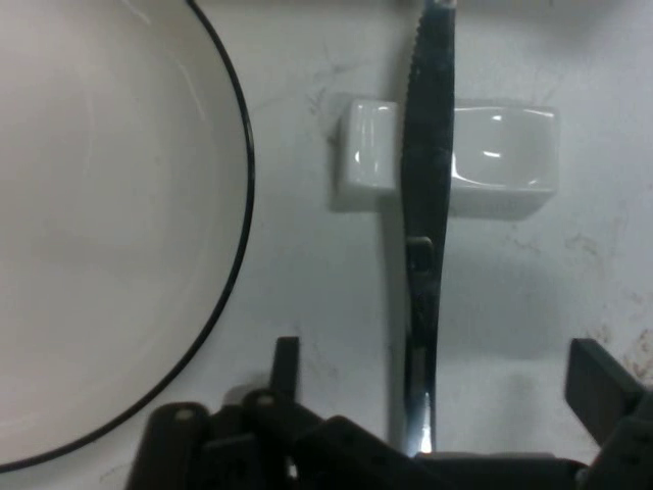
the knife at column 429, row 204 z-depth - 0.199 m.
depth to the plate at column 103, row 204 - 0.207 m.
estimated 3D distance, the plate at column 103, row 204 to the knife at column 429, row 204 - 0.108 m.
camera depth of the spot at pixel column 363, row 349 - 0.205 m.
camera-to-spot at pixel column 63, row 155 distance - 0.209 m.
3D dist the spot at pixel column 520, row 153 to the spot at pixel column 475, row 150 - 0.014 m.
